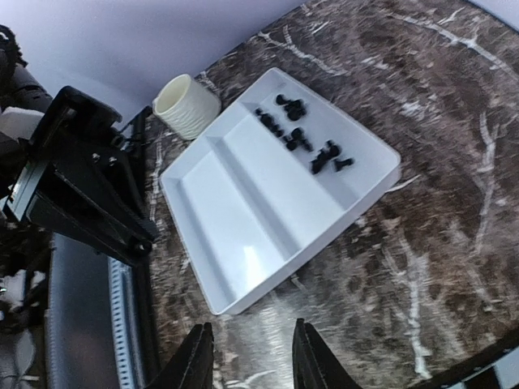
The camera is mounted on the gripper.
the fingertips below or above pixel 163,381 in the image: above
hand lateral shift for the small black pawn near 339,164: 0.102 m right
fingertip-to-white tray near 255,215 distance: 0.272 m
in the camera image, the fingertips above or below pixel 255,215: below
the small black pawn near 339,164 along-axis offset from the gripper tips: 0.239 m
